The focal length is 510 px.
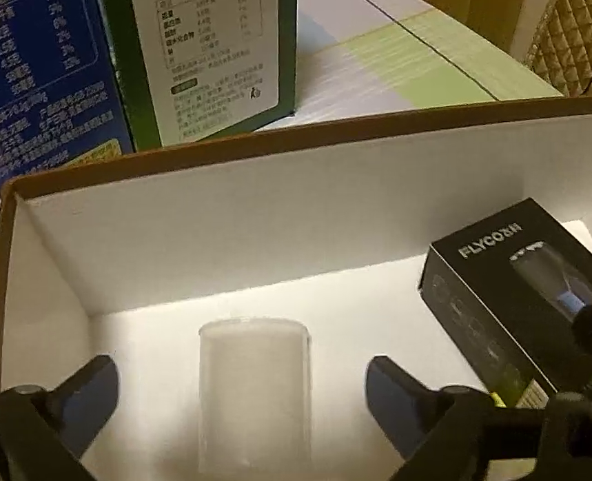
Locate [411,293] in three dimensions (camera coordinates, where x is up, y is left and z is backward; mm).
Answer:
(-29, -65, -286)

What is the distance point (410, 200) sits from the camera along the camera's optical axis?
0.25 m

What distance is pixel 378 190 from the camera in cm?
23.8

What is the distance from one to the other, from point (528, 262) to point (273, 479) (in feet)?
0.53

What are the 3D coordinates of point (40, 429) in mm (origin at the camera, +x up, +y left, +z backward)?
(-33, 44, -78)

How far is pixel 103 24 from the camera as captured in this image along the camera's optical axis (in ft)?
0.75

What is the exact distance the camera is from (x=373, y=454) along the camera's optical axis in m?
0.23

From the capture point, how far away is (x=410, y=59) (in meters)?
0.43

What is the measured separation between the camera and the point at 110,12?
224 millimetres

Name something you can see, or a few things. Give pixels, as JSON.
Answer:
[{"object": "clear plastic cup", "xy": [255, 397]}, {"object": "brown-rimmed box", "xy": [317, 129]}]

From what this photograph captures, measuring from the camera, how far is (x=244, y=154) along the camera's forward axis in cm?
19.9

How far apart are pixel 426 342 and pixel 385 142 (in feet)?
0.38

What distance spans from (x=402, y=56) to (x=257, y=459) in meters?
0.35

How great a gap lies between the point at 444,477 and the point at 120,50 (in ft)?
0.81

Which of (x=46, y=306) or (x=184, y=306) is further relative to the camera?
(x=184, y=306)

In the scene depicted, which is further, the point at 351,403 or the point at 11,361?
the point at 351,403

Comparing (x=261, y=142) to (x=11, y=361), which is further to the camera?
(x=261, y=142)

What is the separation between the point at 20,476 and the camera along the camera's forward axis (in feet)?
0.21
